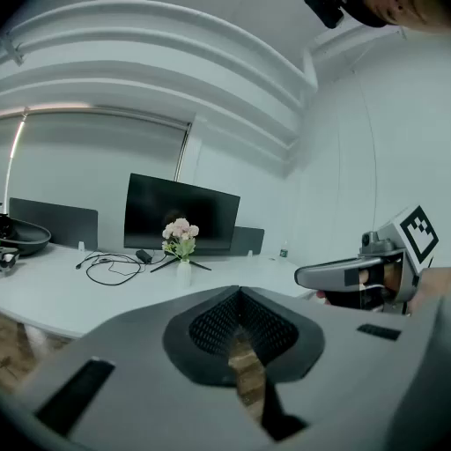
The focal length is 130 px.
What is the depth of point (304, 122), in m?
1.139
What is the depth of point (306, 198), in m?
1.148
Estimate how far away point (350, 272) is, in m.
0.111
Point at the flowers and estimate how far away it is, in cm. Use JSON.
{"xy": [179, 232], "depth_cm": 49.9}
